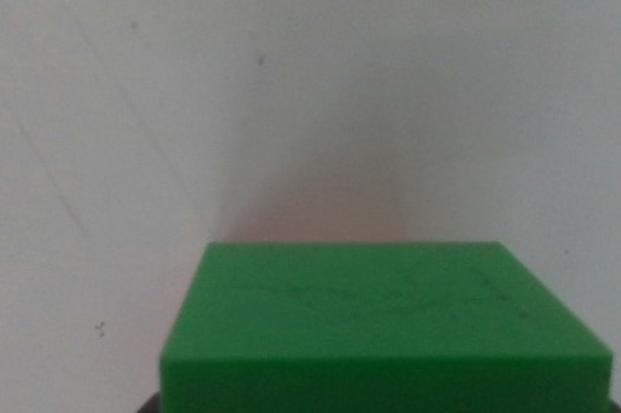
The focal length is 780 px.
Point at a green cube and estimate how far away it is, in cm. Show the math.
Location: (384, 384)
Edge pixels: (162, 399), (609, 399)
Apparent span = 609 − 162 = 447 px
Real span ≈ 5.8 cm
Depth = focal length × real span ÷ apparent span = 780 × 5.8 ÷ 447 = 10.1 cm
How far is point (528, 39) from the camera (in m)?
0.191
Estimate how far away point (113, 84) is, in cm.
18.2
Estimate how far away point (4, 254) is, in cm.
18.5
